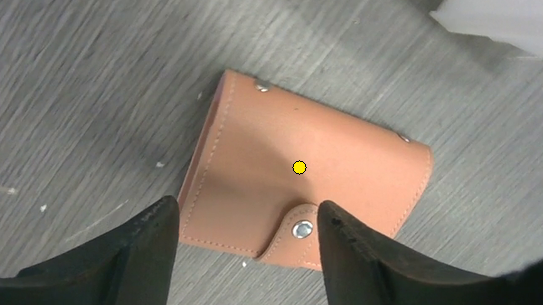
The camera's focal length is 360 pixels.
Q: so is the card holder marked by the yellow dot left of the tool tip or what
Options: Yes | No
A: No
